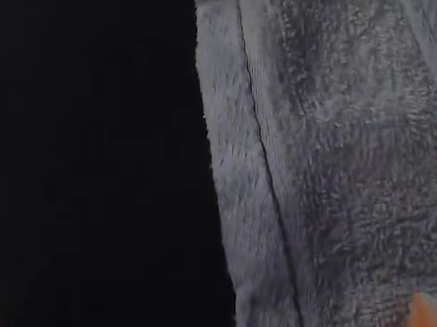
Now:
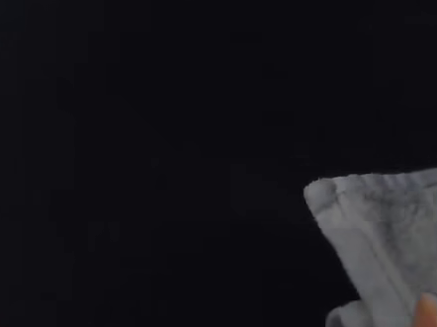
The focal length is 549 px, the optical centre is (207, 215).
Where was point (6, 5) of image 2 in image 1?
out of view
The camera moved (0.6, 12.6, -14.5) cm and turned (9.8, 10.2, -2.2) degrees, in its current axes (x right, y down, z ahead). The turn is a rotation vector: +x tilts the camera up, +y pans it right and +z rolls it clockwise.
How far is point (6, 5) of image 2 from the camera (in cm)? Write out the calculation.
In image 1: out of view, so can't triangulate
Depth by eye ≈ 25.0 cm
